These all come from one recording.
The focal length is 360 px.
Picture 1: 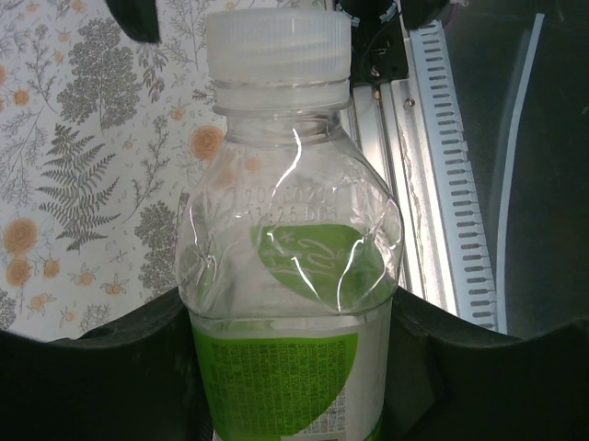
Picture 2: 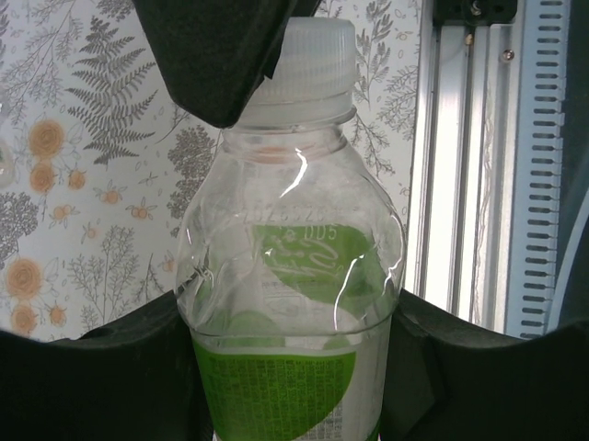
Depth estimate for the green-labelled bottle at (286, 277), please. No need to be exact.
Approximately 8 cm

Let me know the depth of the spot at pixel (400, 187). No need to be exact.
Approximately 33 cm

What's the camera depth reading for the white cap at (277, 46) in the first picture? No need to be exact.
Approximately 7 cm

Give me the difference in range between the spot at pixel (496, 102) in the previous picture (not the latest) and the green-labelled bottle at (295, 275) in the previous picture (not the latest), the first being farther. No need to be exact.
Approximately 31 cm

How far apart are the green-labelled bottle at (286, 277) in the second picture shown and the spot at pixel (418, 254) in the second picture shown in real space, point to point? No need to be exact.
Approximately 28 cm

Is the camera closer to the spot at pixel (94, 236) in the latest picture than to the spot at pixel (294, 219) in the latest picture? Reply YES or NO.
NO

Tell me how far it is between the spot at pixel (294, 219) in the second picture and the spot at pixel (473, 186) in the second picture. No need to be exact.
Approximately 30 cm

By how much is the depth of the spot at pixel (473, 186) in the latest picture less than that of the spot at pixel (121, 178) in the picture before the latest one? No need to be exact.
8 cm

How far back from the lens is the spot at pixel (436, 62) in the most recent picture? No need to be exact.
Approximately 33 cm

